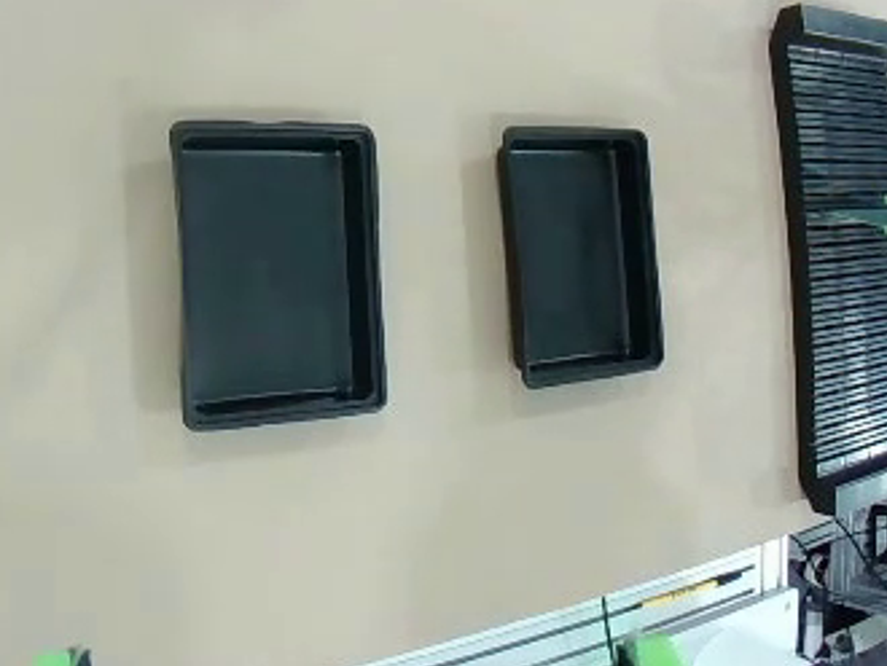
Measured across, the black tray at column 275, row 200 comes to 0.13m.
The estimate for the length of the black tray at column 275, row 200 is 0.19m.
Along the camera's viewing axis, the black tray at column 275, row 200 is 0.63m out.
